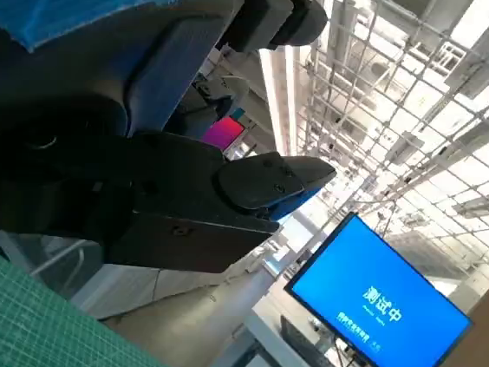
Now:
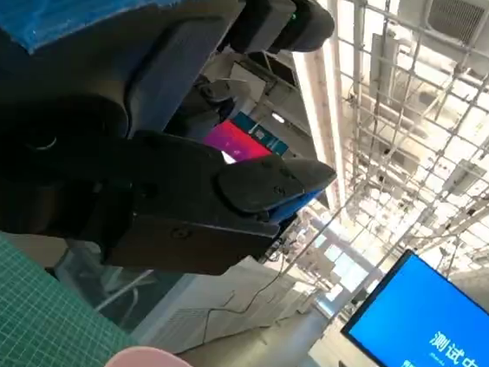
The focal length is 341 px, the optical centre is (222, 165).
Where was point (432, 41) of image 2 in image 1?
[388, 12]
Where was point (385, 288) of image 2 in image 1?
[327, 248]
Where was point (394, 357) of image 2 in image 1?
[331, 309]
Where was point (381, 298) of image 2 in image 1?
[322, 257]
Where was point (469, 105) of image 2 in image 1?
[416, 79]
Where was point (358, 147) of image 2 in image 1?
[312, 115]
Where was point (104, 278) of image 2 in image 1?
[45, 239]
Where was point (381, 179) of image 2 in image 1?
[330, 147]
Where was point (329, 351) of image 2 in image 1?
[272, 307]
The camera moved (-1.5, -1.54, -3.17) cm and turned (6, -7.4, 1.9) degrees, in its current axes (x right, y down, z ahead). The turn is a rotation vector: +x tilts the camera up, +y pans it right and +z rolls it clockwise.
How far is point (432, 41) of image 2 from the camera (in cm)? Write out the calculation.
Match in image 1: (388, 12)
Lens distortion: small
Corrected for the turn = (388, 12) rotated by (-6, 7.4, -1.9) degrees = (433, 38)
Parallax in y = 38 − 41 = -3 px, too small to triangulate
Depth by eye ≈ 264.5 cm
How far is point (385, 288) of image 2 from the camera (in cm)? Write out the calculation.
Match in image 1: (327, 248)
Lens distortion: small
Corrected for the turn = (327, 248) rotated by (-6, 7.4, -1.9) degrees = (386, 288)
Parallax in x = 386 − 385 = 1 px, too small to triangulate
Depth by eye ≈ 102.3 cm
